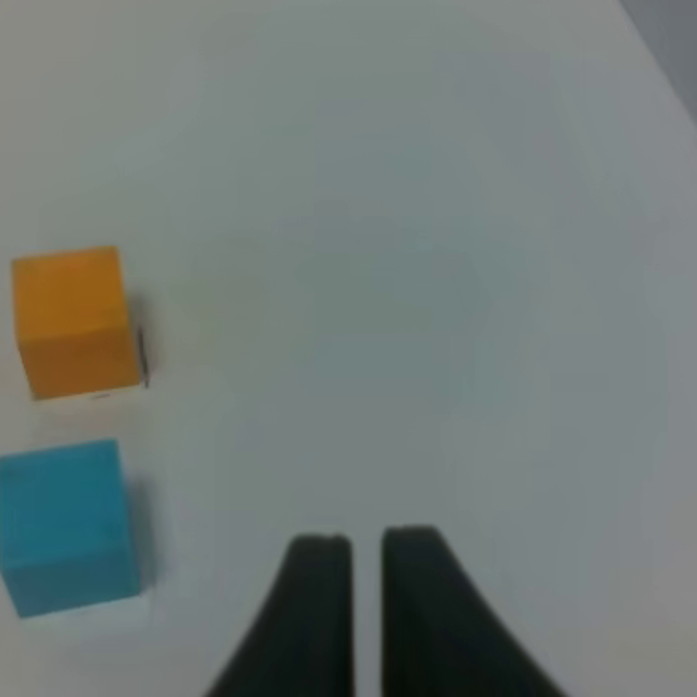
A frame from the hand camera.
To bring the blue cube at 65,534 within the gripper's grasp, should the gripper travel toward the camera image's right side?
No
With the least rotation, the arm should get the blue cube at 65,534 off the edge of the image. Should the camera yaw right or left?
Right
